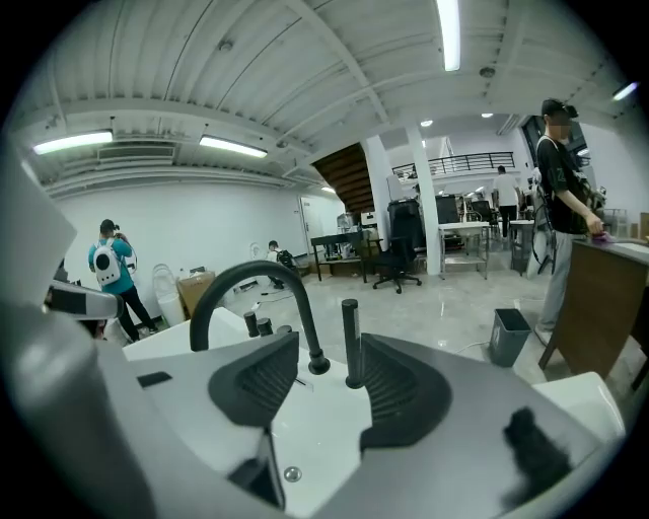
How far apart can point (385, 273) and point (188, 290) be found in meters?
3.27

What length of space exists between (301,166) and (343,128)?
1.41 meters

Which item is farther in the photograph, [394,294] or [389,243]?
[389,243]

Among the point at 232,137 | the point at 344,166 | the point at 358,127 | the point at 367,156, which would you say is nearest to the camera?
the point at 232,137

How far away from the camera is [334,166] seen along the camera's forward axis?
3.63 m

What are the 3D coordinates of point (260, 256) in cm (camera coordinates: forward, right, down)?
(369.0, -173.2, -6.7)

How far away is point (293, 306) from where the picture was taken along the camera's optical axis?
7.022 ft

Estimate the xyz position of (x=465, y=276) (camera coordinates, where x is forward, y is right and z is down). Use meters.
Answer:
(1.918, 2.143, 0.259)

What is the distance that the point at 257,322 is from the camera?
44.3 cm

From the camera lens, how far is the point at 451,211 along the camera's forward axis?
227.3 centimetres

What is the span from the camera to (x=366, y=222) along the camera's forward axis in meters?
3.71

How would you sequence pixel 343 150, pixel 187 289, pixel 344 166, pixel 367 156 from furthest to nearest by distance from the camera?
pixel 344 166 > pixel 343 150 > pixel 367 156 > pixel 187 289

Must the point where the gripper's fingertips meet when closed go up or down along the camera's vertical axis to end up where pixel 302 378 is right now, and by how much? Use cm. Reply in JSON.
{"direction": "down", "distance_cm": 24.4}

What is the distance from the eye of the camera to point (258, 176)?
323.4 cm

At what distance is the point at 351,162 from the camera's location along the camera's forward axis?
341.5 cm

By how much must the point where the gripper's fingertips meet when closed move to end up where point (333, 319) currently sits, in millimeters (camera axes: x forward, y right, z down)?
(1523, 57, 613)

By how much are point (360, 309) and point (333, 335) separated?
0.52m

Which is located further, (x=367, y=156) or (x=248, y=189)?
(x=248, y=189)

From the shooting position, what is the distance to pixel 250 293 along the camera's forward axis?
294.6cm

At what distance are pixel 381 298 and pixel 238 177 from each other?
3.73 metres

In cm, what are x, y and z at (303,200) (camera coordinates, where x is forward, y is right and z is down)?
(507.9, -86.1, -206.2)

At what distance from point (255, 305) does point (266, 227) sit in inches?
94.65

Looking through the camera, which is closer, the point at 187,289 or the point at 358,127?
the point at 187,289

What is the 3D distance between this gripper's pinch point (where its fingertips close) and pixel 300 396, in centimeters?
40.1

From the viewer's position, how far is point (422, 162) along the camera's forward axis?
78.25 inches

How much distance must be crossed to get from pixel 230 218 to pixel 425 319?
13.041ft

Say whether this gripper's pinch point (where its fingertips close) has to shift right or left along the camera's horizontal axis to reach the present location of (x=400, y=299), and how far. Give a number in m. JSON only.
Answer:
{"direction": "right", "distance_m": 0.891}
